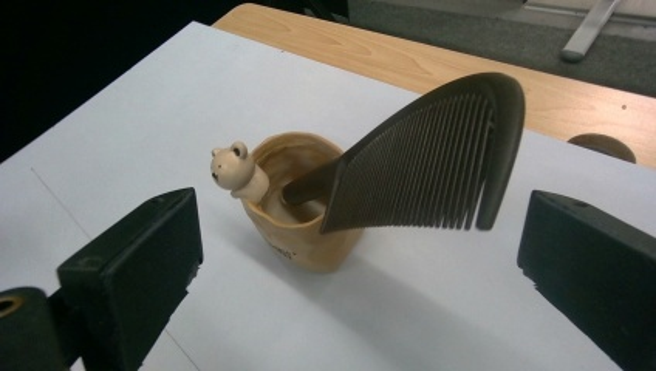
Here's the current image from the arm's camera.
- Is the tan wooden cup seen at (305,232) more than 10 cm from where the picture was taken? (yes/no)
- Yes
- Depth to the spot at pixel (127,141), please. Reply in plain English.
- It's about 38.7 cm away.
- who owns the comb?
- Can't tell from the photo.
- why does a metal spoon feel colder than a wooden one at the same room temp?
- Metal conducts heat away from your hand faster than wood does.
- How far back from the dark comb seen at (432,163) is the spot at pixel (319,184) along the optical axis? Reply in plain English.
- Around 9.9 cm deeper.
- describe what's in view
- A dark comb stands in a tan cup with a small bear figure on its rim, on a white surface between two black gripper fingers.
